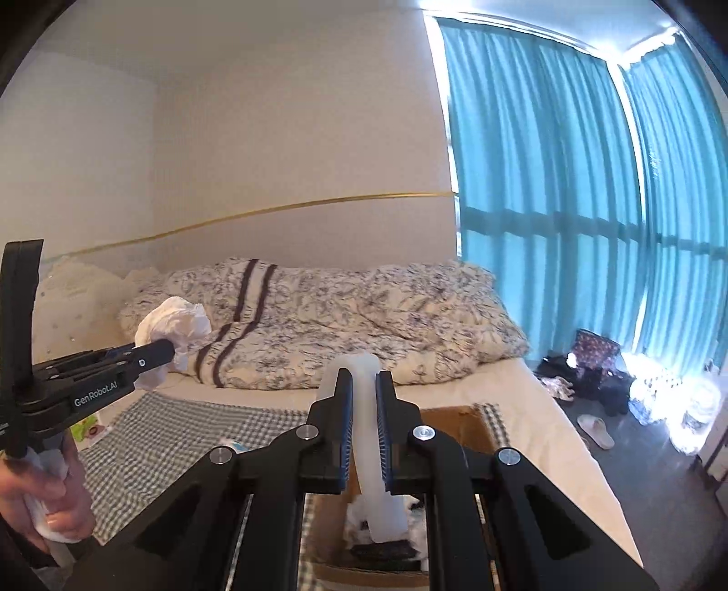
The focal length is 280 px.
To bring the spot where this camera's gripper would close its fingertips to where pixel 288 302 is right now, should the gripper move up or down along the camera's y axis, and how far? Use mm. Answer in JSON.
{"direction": "up", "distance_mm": 50}

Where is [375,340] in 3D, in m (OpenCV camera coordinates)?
(0.037, 0.107, 0.866)

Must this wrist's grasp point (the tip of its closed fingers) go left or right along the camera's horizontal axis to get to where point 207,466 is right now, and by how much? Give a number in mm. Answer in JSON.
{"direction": "left", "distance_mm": 45}

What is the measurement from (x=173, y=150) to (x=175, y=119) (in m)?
0.277

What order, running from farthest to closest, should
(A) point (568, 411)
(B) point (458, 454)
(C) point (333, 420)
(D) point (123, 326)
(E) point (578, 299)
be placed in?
(E) point (578, 299) → (A) point (568, 411) → (D) point (123, 326) → (C) point (333, 420) → (B) point (458, 454)

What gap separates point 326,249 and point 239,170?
2.505 feet

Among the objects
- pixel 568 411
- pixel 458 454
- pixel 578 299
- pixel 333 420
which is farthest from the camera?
pixel 578 299

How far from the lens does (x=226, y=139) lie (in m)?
1.409

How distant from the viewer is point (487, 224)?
143.3 centimetres

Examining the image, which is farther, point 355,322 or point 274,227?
point 274,227

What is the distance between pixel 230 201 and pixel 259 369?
46.97 inches

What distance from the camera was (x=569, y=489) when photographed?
12.24 inches

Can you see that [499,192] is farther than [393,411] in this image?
Yes

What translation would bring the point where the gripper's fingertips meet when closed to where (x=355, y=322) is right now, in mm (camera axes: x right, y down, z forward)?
(-32, 26, 905)

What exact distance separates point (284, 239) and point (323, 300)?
602 mm

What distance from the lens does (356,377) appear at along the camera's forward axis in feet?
0.404

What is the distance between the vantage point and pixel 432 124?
49.44 inches

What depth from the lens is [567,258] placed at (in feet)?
4.726

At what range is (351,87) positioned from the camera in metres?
1.240

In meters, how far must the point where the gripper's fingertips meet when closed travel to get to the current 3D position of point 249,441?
0.595

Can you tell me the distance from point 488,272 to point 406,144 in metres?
0.809

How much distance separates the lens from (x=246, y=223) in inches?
59.59

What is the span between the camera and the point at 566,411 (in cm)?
121.1

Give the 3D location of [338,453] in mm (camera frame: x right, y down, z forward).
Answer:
(-7, 44, 75)

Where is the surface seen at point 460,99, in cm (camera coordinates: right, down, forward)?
(55.5, -118.5, 122.4)

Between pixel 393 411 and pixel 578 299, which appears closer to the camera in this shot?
pixel 393 411

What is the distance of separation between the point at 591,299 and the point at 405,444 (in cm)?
213.7
